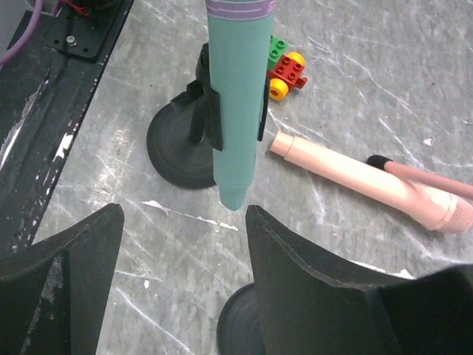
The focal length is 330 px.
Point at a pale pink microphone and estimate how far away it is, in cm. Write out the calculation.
Location: (444, 213)
Edge pixels: (271, 148), (472, 223)
Apparent size = sqrt((472 - 271)^2 + (223 - 148)^2) = 215 px
Real size: about 23.3 cm
Depth = focal length * real size / apparent size = 330 * 23.3 / 215 = 35.8 cm
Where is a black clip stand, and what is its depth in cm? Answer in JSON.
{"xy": [189, 172], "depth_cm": 37.7}
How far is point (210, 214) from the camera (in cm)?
37.9
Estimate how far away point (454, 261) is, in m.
0.382
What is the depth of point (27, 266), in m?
0.078
